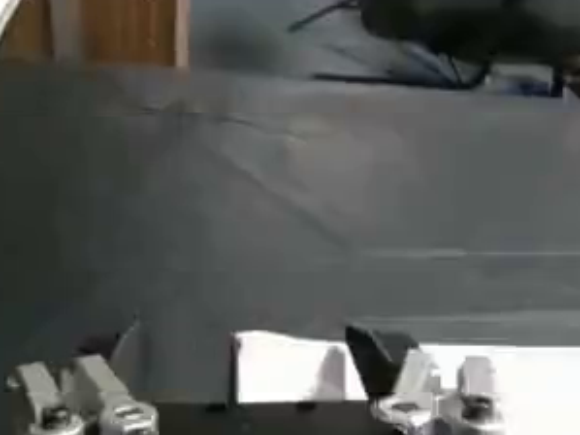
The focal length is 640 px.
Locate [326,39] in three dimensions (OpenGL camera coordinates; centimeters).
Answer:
(12.2, 61.1, -220.8)

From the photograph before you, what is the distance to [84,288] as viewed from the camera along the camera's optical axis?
0.23 meters

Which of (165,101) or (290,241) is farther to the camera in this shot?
(165,101)

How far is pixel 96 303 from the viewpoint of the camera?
8.99 inches

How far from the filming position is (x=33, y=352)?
0.21 metres

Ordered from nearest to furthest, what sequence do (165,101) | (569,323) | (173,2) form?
1. (569,323)
2. (165,101)
3. (173,2)

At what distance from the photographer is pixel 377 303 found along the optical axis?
0.25 meters

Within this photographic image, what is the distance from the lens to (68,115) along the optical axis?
0.31 meters

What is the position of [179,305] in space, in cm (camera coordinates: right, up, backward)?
(-4.1, -3.2, -23.4)

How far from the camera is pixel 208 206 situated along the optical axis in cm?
27.5

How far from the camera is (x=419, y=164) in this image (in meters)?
0.32

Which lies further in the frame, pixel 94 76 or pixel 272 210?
pixel 94 76

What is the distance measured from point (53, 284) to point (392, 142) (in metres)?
0.18

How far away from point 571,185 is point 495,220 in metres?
0.06

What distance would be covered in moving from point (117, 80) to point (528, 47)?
1301mm

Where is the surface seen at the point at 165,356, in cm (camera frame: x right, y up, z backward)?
(-4.3, -4.8, -21.8)

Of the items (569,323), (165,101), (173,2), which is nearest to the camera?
(569,323)

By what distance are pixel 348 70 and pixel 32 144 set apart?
1.85 meters

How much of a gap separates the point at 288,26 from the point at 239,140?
6.693 ft

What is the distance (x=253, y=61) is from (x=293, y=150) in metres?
1.78

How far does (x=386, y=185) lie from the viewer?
0.30 metres

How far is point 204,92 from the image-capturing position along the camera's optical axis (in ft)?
1.11

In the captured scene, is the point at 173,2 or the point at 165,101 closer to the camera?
the point at 165,101
